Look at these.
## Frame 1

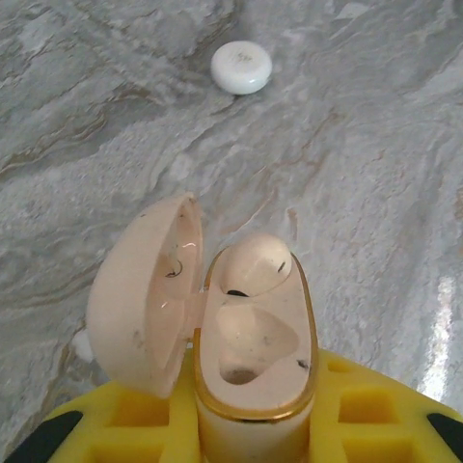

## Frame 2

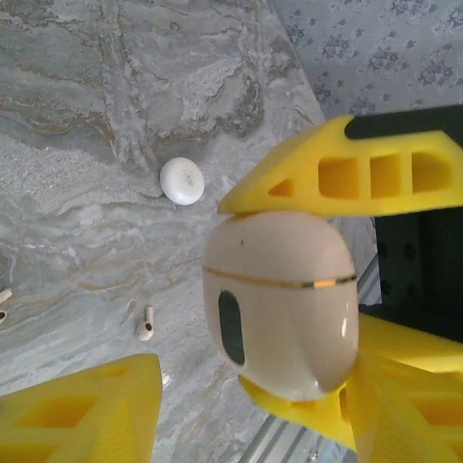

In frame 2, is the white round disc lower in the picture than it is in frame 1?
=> yes
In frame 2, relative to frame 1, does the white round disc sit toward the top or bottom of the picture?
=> bottom
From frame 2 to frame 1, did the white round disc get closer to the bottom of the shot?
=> no
